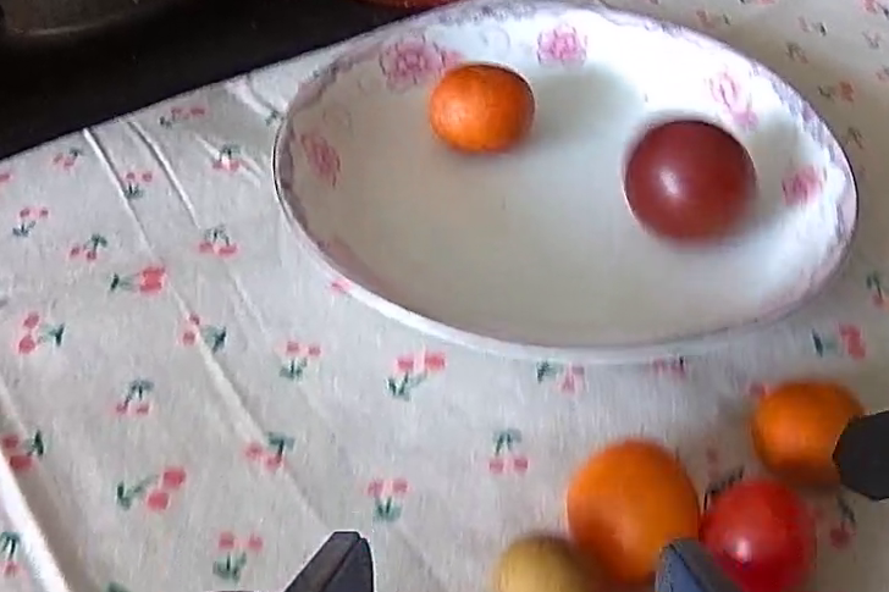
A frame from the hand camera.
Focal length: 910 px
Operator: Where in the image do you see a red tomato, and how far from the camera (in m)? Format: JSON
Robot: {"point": [760, 538], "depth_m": 0.198}
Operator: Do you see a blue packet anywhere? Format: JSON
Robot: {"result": false}
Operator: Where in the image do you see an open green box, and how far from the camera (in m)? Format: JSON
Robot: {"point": null, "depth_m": null}
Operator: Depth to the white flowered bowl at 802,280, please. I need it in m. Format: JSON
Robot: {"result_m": 0.243}
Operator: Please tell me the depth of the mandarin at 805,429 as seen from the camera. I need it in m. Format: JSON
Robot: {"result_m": 0.220}
